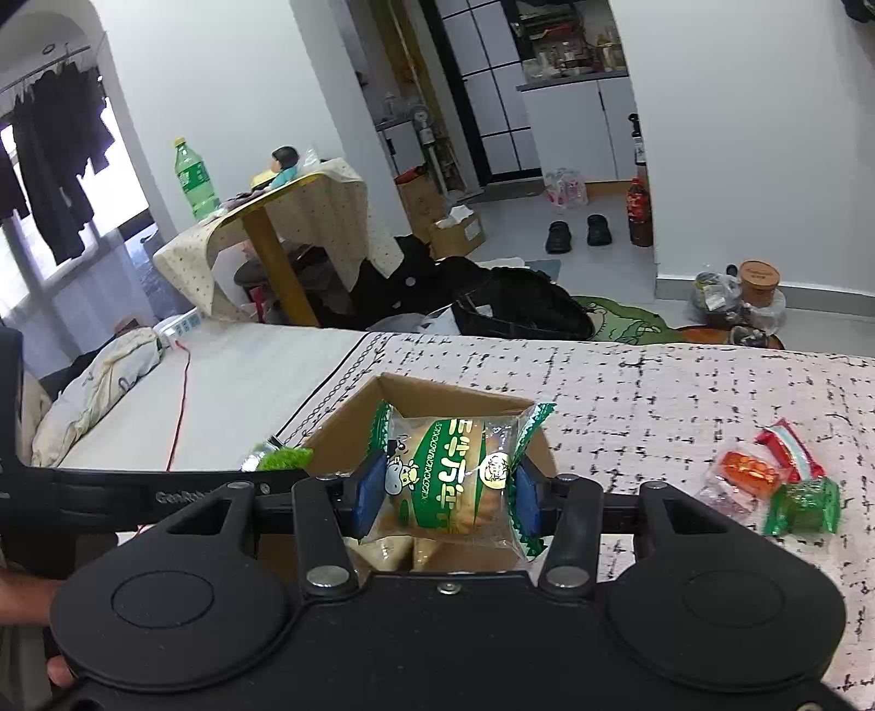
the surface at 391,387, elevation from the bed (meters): 0.08
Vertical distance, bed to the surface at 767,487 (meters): 0.02
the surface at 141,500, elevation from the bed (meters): 0.22
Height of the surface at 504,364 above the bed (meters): 0.00
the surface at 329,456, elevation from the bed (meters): 0.07
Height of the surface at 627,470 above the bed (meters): 0.00
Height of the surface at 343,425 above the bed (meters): 0.08
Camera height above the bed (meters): 0.28
